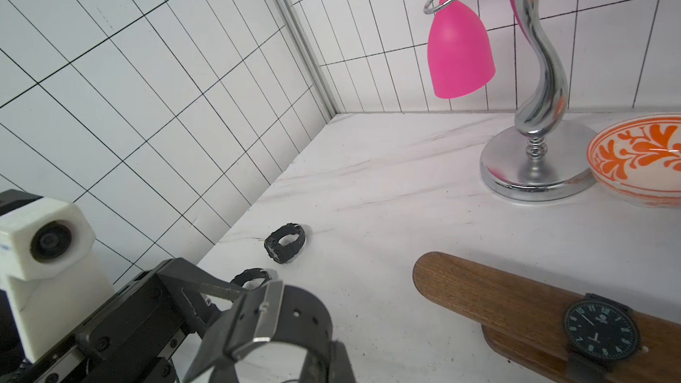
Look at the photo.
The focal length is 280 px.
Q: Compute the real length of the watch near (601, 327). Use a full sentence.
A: In the real world, the longest dimension of the watch near (601, 327) is about 6.6cm.
